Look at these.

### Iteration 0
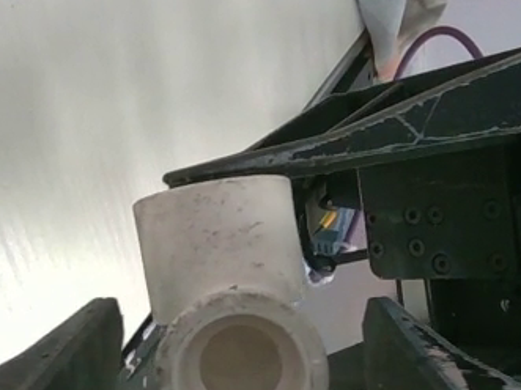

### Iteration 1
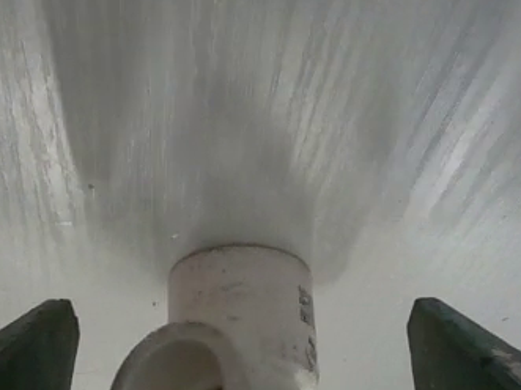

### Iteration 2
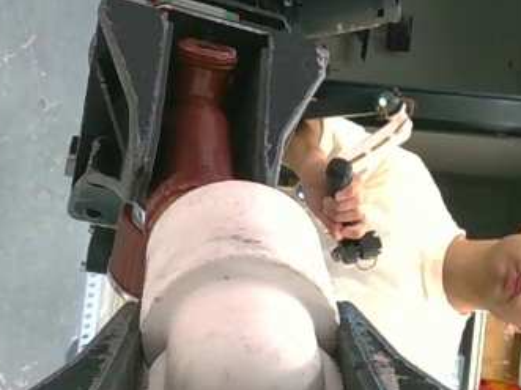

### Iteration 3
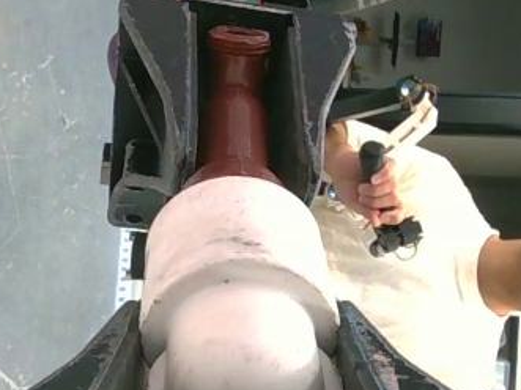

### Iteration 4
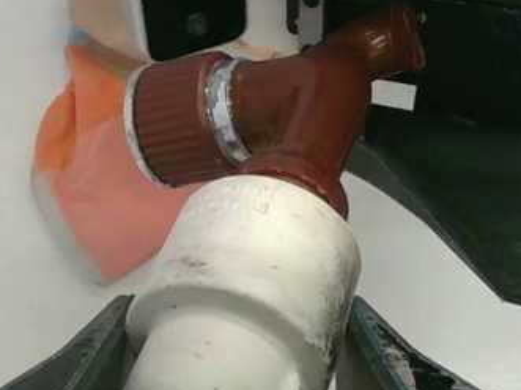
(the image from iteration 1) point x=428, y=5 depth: 10 centimetres.
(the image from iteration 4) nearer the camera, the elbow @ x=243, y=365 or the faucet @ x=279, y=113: The elbow.
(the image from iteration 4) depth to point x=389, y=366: 10 centimetres.
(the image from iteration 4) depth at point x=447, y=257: 43 centimetres.
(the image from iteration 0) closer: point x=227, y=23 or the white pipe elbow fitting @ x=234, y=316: The white pipe elbow fitting @ x=234, y=316.
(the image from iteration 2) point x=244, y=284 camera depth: 12 centimetres.
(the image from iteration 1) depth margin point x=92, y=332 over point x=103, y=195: 5 centimetres.
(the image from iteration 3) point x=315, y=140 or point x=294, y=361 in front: Point x=294, y=361.
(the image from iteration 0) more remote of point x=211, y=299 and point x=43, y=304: Point x=43, y=304.
